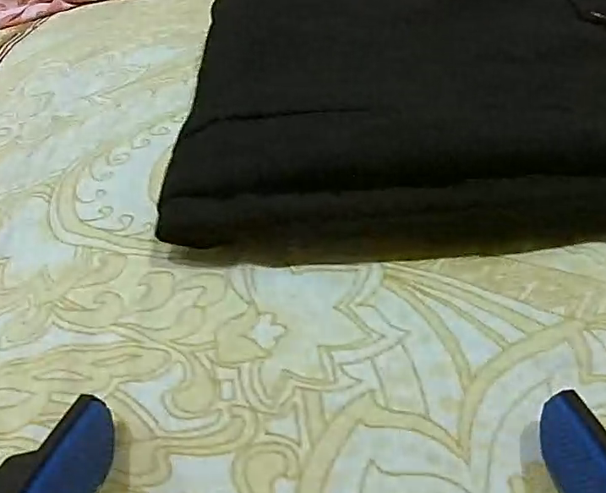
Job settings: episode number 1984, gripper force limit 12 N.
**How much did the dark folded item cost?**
The photo can't show what it cost, so I can't tell.

**Compute the depth of the black pants at pixel <466, 102> in camera coordinates. (in centimetres) Number only.**
16

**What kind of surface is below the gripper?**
It is a pale yellow and whitish fabric with a floral, swirling pattern.

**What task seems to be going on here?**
The gripper seems to be handling or folding a piece of black cloth.

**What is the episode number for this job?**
The episode number is 1984.

